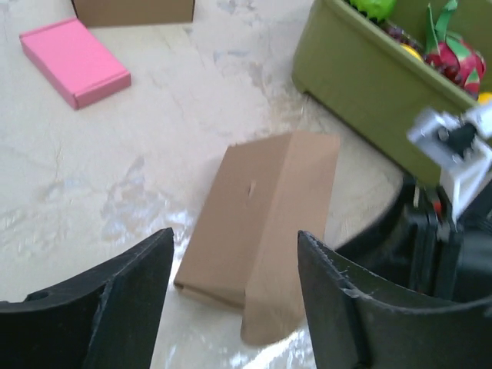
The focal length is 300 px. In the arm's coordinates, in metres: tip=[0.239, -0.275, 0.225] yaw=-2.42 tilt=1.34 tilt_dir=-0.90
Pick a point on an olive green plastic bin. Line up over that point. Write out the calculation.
Olive green plastic bin: pixel (349, 64)
Going straight down, the gripper lands at: (207, 283)
Error right in the image ≈ 0.173 m
Error up in the image ≈ 0.291 m
Image right, in the arm's axes = (cos(yaw), sin(yaw)) = (cos(-2.42), sin(-2.42)) = (-0.751, -0.661)
Image up, in the arm's axes = (-sin(yaw), cos(yaw)) = (0.661, -0.751)
Move = error right × image right + error up × image up = 0.173 × (-0.751, -0.661) + 0.291 × (0.661, -0.751) = (0.062, -0.333) m
New position = tip + move = (0.239, -0.275) + (0.062, -0.333) = (0.301, -0.608) m
Distance to move = √(0.062² + (-0.333)²) = 0.339 m
Already lined up (within 0.02 m)? 0.339 ≥ 0.02, so no
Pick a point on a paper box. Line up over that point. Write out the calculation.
Paper box: pixel (75, 63)
Going straight down, the gripper lands at: (207, 283)
Error right in the image ≈ -0.190 m
Error up in the image ≈ 0.287 m
Image right, in the arm's axes = (cos(yaw), sin(yaw)) = (cos(-2.42), sin(-2.42)) = (-0.751, -0.661)
Image up, in the arm's axes = (-sin(yaw), cos(yaw)) = (0.661, -0.751)
Move = error right × image right + error up × image up = -0.190 × (-0.751, -0.661) + 0.287 × (0.661, -0.751) = (0.332, -0.090) m
New position = tip + move = (0.239, -0.275) + (0.332, -0.090) = (0.571, -0.365) m
Distance to move = √(0.332² + (-0.090)²) = 0.344 m
Already lined up (within 0.02 m)? 0.344 ≥ 0.02, so no
